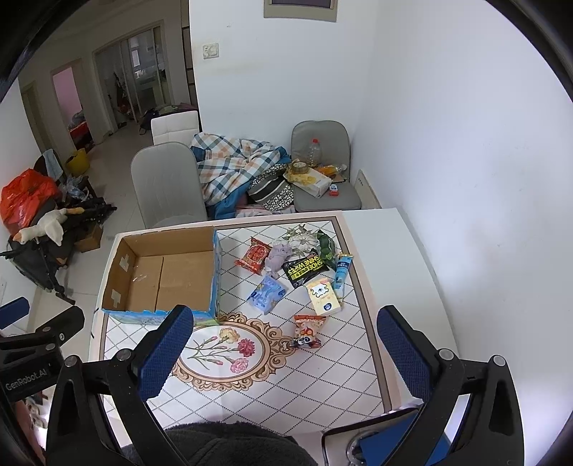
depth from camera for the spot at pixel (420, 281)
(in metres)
0.600 m.
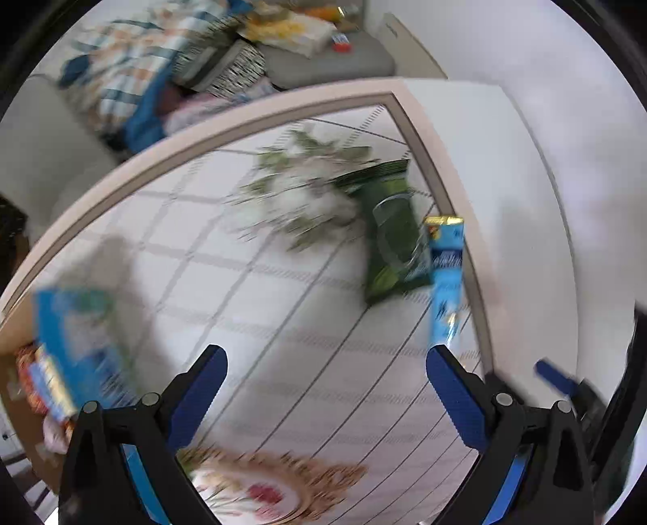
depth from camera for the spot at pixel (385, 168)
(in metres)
0.177 m.
